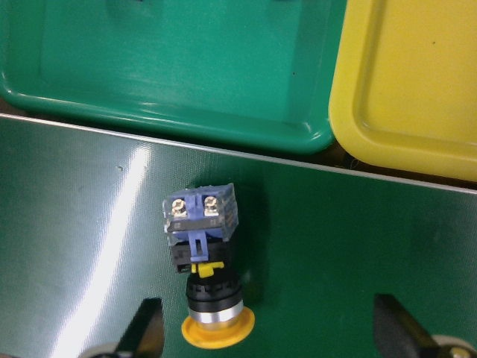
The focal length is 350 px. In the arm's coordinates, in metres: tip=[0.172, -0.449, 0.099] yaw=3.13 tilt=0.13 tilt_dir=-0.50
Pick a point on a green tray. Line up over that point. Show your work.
Green tray: pixel (237, 72)
Going straight down, the gripper lands at: (268, 278)
Error right in the image ≈ -0.023 m
Error up in the image ≈ 0.131 m
Image right, in the arm's axes = (cos(yaw), sin(yaw)) = (cos(3.13), sin(3.13)) = (-1.000, 0.012)
Image up, in the arm's axes = (-sin(yaw), cos(yaw)) = (-0.012, -1.000)
Move = error right × image right + error up × image up = -0.023 × (-1.000, 0.012) + 0.131 × (-0.012, -1.000) = (0.021, -0.131) m
New position = tip + move = (0.172, -0.449) + (0.021, -0.131) = (0.193, -0.580) m
Length of the move = √(0.021² + (-0.131)²) = 0.133 m
Lined up to begin with (within 0.02 m)? 0.133 ≥ 0.02, so no
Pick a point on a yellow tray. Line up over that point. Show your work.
Yellow tray: pixel (403, 102)
Going straight down, the gripper lands at: (268, 278)
Error right in the image ≈ 0.092 m
Error up in the image ≈ 0.104 m
Image right, in the arm's axes = (cos(yaw), sin(yaw)) = (cos(3.13), sin(3.13)) = (-1.000, 0.012)
Image up, in the arm's axes = (-sin(yaw), cos(yaw)) = (-0.012, -1.000)
Move = error right × image right + error up × image up = 0.092 × (-1.000, 0.012) + 0.104 × (-0.012, -1.000) = (-0.093, -0.103) m
New position = tip + move = (0.172, -0.449) + (-0.093, -0.103) = (0.079, -0.552) m
Length of the move = √((-0.093)² + (-0.103)²) = 0.139 m
Lined up to begin with (within 0.02 m)? 0.139 ≥ 0.02, so no
